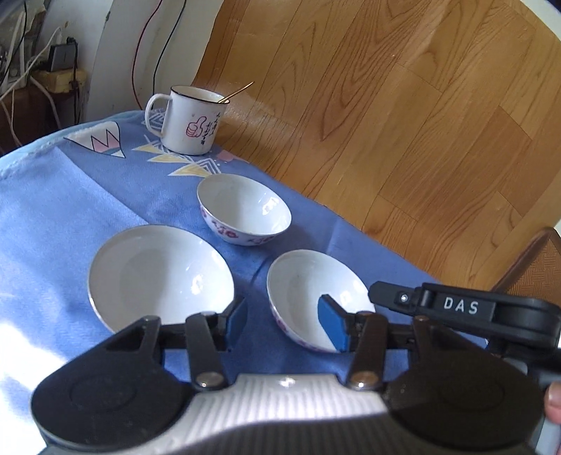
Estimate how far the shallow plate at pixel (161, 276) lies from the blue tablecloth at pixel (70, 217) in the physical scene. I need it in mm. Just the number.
115
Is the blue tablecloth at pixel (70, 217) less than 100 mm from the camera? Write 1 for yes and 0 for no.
0
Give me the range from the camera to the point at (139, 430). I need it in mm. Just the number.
38
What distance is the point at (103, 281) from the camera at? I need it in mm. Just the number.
124
